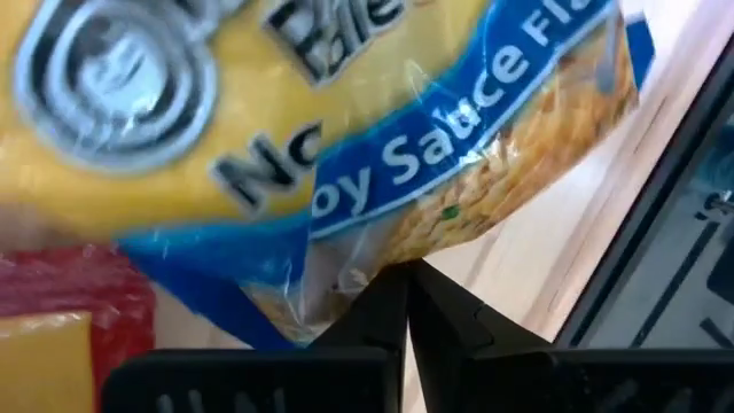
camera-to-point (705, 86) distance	14 cm
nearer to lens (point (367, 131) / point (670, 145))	point (367, 131)
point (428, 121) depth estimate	8 cm
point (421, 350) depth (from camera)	8 cm
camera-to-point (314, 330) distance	9 cm
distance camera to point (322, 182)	8 cm
